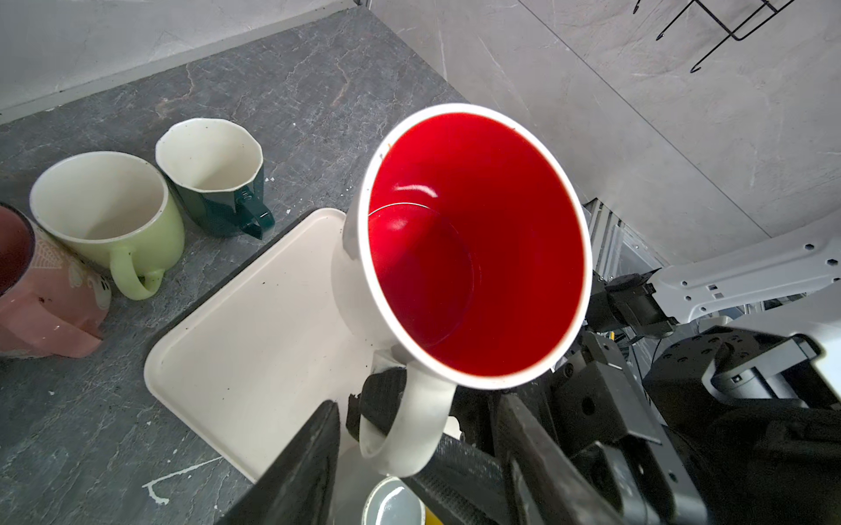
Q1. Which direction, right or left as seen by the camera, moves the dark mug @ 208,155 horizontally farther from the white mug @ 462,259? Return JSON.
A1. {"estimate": "left"}

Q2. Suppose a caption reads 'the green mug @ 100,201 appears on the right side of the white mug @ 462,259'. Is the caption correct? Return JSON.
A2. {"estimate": "no"}

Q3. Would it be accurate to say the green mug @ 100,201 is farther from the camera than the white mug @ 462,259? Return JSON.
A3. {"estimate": "yes"}

